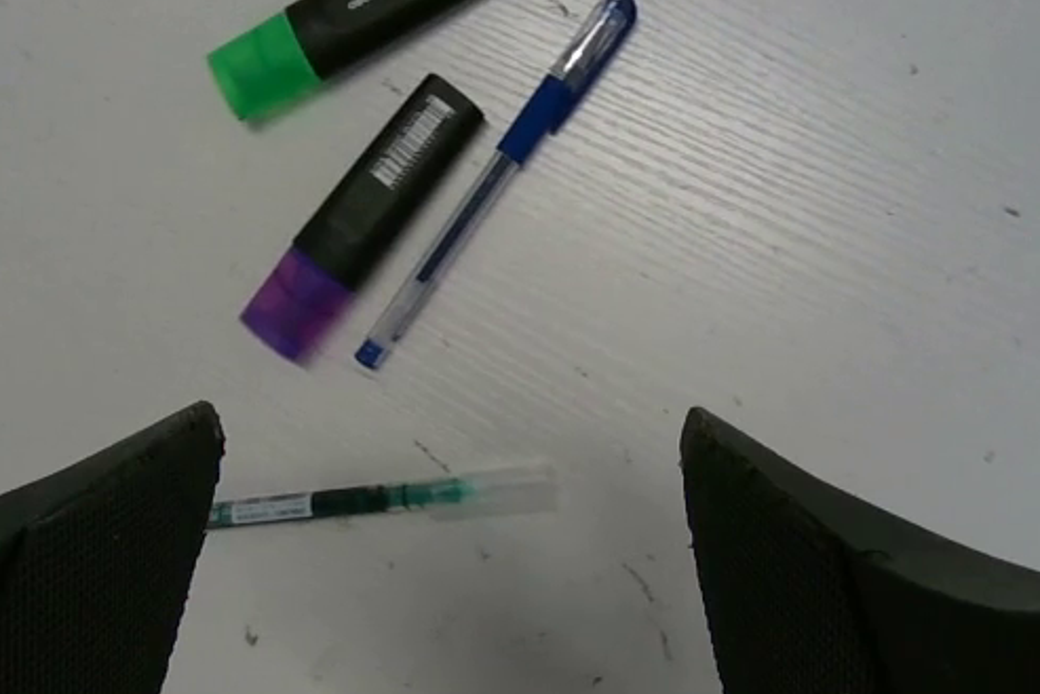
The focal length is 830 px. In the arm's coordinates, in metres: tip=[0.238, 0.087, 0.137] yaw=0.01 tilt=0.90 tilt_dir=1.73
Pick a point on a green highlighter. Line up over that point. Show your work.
Green highlighter: pixel (361, 11)
Spot straight below the gripper: (534, 384)
Error right in the image ≈ -0.055 m
Error up in the image ≈ 0.121 m
Image right, in the arm's axes = (cos(yaw), sin(yaw)) = (cos(0.01), sin(0.01)) = (1.000, 0.010)
Image up, in the arm's axes = (-sin(yaw), cos(yaw)) = (-0.010, 1.000)
Move = error right × image right + error up × image up = -0.055 × (1.000, 0.010) + 0.121 × (-0.010, 1.000) = (-0.056, 0.120) m
Target = tip + move = (0.238, 0.087) + (-0.056, 0.120) = (0.182, 0.207) m
Distance to move = √((-0.056)² + 0.120²) = 0.132 m
Lined up already (within 0.02 m)? 0.132 ≥ 0.02, so no
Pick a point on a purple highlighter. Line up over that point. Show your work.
Purple highlighter: pixel (361, 211)
Spot straight below the gripper: (534, 384)
Error right in the image ≈ -0.054 m
Error up in the image ≈ 0.056 m
Image right, in the arm's axes = (cos(yaw), sin(yaw)) = (cos(0.01), sin(0.01)) = (1.000, 0.010)
Image up, in the arm's axes = (-sin(yaw), cos(yaw)) = (-0.010, 1.000)
Move = error right × image right + error up × image up = -0.054 × (1.000, 0.010) + 0.056 × (-0.010, 1.000) = (-0.055, 0.055) m
Target = tip + move = (0.238, 0.087) + (-0.055, 0.055) = (0.183, 0.142) m
Distance to move = √((-0.055)² + 0.055²) = 0.078 m
Lined up already (within 0.02 m)? 0.078 ≥ 0.02, so no
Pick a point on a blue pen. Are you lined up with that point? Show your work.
Blue pen: pixel (494, 178)
Spot straight below the gripper: (534, 384)
Error right in the image ≈ -0.013 m
Error up in the image ≈ 0.068 m
Image right, in the arm's axes = (cos(yaw), sin(yaw)) = (cos(0.01), sin(0.01)) = (1.000, 0.010)
Image up, in the arm's axes = (-sin(yaw), cos(yaw)) = (-0.010, 1.000)
Move = error right × image right + error up × image up = -0.013 × (1.000, 0.010) + 0.068 × (-0.010, 1.000) = (-0.014, 0.068) m
Target = tip + move = (0.238, 0.087) + (-0.014, 0.068) = (0.224, 0.155) m
Distance to move = √((-0.014)² + 0.068²) = 0.069 m
Lined up (within 0.02 m)? 0.069 ≥ 0.02, so no
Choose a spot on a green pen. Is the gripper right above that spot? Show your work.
Green pen: pixel (378, 498)
Spot straight below the gripper: (534, 384)
Error right in the image ≈ -0.051 m
Error up in the image ≈ -0.039 m
Image right, in the arm's axes = (cos(yaw), sin(yaw)) = (cos(0.01), sin(0.01)) = (1.000, 0.010)
Image up, in the arm's axes = (-sin(yaw), cos(yaw)) = (-0.010, 1.000)
Move = error right × image right + error up × image up = -0.051 × (1.000, 0.010) + (-0.039) × (-0.010, 1.000) = (-0.051, -0.040) m
Target = tip + move = (0.238, 0.087) + (-0.051, -0.040) = (0.187, 0.047) m
Distance to move = √((-0.051)² + (-0.040)²) = 0.065 m
Lined up (within 0.02 m)? 0.065 ≥ 0.02, so no
